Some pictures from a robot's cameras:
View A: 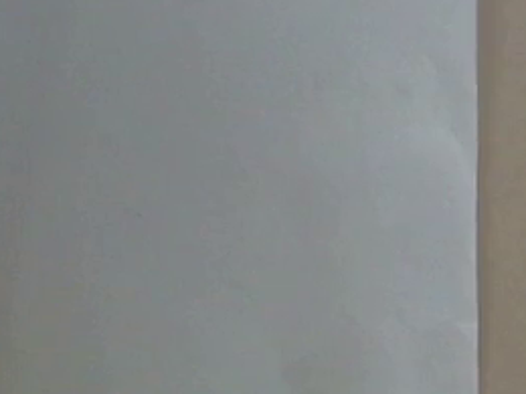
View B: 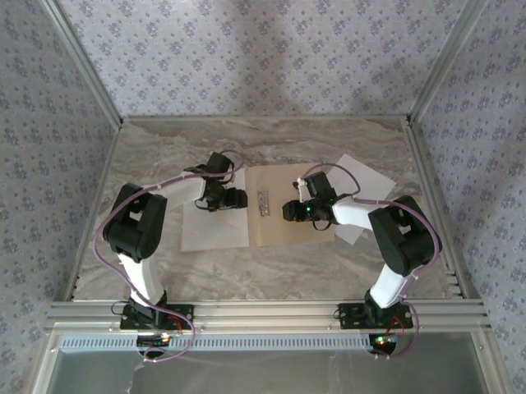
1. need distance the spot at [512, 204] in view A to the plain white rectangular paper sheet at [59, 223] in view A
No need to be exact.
0.06 meters
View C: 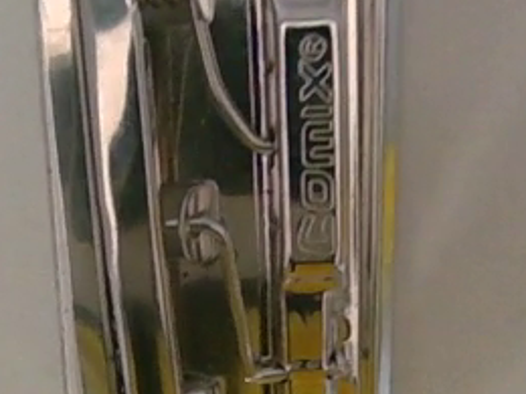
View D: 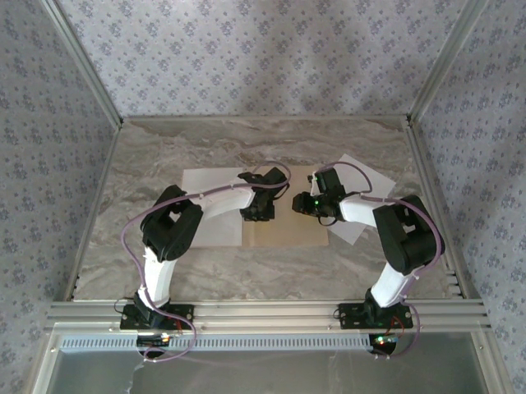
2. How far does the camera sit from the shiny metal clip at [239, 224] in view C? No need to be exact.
0.08 meters
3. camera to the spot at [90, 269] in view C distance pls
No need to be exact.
0.08 meters
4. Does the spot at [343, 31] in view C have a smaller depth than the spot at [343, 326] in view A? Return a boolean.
true
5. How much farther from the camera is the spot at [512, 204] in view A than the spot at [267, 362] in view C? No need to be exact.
0.02 meters
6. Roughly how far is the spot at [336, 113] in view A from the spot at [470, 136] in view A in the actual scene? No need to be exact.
0.02 meters
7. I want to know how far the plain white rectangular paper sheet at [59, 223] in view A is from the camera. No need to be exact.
0.09 meters
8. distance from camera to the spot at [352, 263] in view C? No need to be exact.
0.08 meters
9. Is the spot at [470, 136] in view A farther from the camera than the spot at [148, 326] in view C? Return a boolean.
true
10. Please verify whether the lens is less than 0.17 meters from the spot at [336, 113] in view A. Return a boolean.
true
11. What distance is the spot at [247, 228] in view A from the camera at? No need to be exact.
0.09 meters
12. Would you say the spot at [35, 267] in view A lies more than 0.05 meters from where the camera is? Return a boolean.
true
